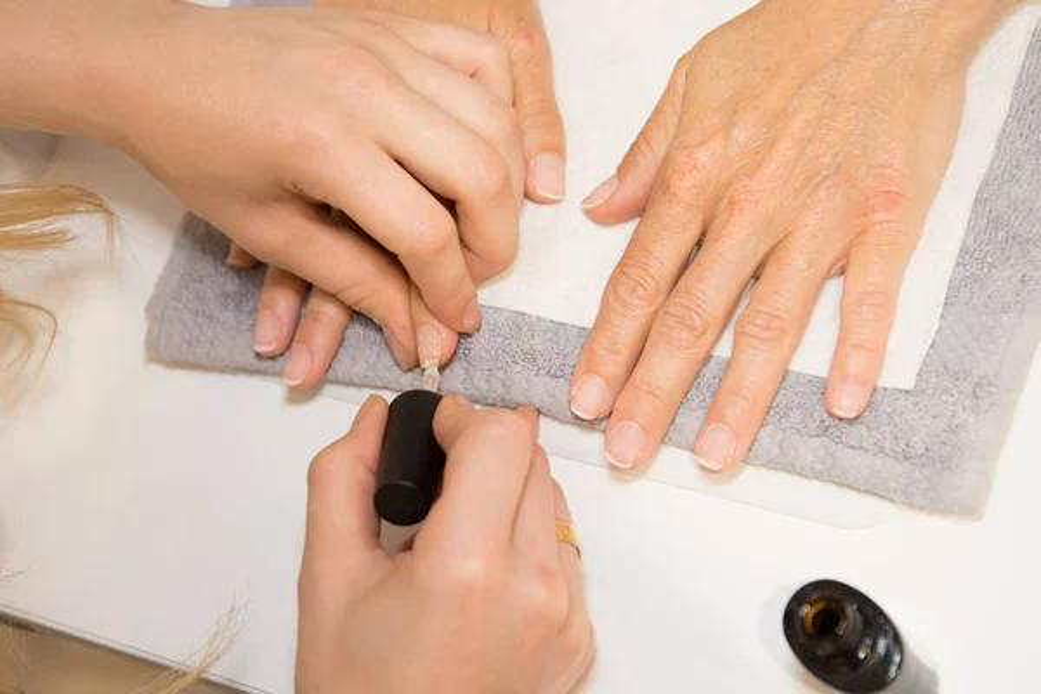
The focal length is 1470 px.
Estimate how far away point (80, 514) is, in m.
0.521
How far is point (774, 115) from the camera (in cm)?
49.2
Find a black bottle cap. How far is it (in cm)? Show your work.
Location: (410, 460)
Endpoints: (401, 524), (417, 391)
Apparent size = sqrt((417 - 401)**2 + (524 - 391)**2) = 134 px
Real size ~ 3.9 cm
Distance from the camera = focal length * real size / apparent size = 1470 * 3.9 / 134 = 42.8 cm
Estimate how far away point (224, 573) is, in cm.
49.7
